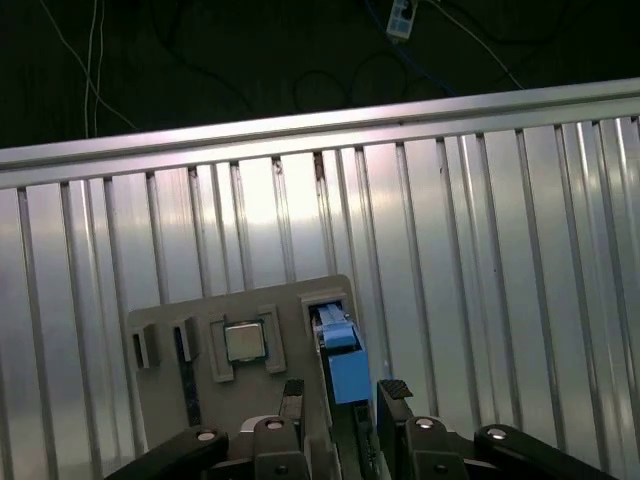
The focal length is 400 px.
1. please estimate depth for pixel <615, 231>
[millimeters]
390 millimeters
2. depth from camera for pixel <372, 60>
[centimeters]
122.9 centimeters
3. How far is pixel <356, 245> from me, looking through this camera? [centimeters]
37.9 centimeters
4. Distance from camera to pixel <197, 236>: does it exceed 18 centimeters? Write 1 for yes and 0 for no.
1
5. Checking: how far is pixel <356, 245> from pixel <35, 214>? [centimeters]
30.4 centimeters
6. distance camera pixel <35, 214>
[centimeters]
36.9 centimeters
